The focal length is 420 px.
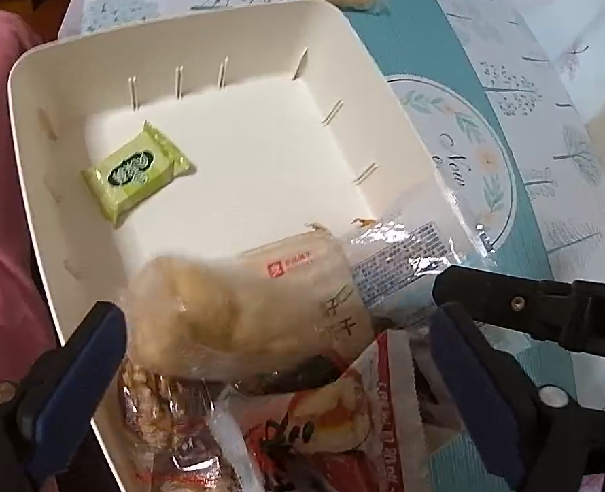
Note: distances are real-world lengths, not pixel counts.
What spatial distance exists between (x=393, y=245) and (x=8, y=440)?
0.740 feet

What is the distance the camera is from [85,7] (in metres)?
0.320

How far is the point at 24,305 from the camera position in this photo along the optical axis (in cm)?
44.0

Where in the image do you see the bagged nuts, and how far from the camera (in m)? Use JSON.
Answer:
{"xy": [166, 421], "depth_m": 0.193}

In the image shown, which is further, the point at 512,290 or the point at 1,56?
the point at 1,56

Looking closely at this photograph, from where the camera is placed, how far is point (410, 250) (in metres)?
0.250

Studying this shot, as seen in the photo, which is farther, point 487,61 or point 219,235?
point 487,61

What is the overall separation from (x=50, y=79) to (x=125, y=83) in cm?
6.1

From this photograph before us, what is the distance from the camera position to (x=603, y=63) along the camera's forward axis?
1.493 feet

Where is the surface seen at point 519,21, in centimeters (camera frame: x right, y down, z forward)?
(37.3, -35.9, 55.8)

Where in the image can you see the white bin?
(32, 143)

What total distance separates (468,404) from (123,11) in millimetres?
413

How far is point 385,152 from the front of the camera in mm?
303

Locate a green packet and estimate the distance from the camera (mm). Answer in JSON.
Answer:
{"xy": [134, 169], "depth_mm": 275}

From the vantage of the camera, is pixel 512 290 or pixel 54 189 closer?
pixel 512 290

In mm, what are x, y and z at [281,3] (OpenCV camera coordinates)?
(-13, -177, 272)

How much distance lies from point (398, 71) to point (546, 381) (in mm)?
361

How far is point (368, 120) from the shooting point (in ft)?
1.006

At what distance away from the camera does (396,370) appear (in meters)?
0.189

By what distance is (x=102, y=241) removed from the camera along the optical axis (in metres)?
0.270
